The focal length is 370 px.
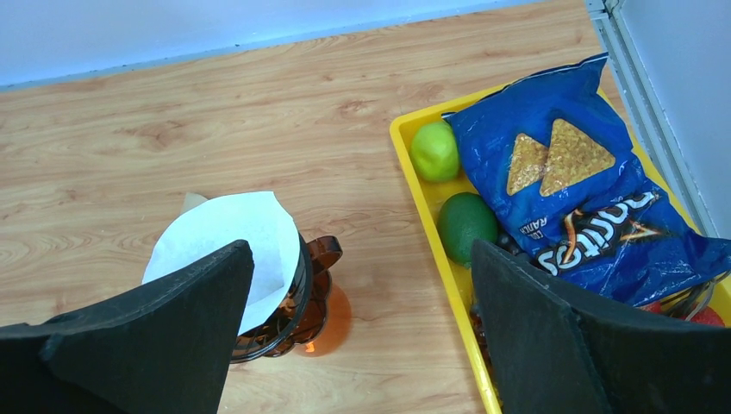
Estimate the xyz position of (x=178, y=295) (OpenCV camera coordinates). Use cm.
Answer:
(-4.5, 2.2, 9.1)

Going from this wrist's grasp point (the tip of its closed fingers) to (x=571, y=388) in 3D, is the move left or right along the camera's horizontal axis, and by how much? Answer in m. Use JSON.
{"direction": "right", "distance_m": 0.050}

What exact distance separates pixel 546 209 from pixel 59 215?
0.68 m

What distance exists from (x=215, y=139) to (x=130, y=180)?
14.5 centimetres

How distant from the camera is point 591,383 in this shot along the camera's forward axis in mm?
70

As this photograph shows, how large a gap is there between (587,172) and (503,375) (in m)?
0.29

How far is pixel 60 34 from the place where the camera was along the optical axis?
62.3 cm

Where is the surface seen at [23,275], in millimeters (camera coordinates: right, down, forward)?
(-492, 103, 533)

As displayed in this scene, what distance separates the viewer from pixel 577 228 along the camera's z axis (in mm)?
331

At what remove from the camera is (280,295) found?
216mm

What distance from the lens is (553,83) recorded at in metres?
0.37

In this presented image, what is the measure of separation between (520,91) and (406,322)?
27.8 cm

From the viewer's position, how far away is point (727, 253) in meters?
0.30

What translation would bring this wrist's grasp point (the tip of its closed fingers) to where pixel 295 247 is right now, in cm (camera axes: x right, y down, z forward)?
(-3.5, 0.8, 7.7)

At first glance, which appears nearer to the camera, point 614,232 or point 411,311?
point 614,232

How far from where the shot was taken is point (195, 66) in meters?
0.64

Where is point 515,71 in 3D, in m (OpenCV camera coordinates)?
(0.220, -0.192, 0.529)

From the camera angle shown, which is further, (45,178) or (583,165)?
(45,178)

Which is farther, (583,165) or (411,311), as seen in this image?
(411,311)

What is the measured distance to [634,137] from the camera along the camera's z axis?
1.370 ft

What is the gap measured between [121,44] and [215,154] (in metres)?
0.30

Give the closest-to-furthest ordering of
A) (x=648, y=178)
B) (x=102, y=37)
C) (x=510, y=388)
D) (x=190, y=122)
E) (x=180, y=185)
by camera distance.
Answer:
(x=510, y=388) < (x=648, y=178) < (x=180, y=185) < (x=190, y=122) < (x=102, y=37)

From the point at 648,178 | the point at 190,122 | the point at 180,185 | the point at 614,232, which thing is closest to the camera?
the point at 614,232

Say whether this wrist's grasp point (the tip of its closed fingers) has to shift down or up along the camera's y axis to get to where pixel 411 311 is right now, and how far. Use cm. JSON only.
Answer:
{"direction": "down", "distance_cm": 10.5}

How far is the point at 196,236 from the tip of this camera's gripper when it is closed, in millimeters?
141

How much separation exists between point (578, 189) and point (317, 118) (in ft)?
1.19

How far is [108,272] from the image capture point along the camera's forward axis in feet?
1.68
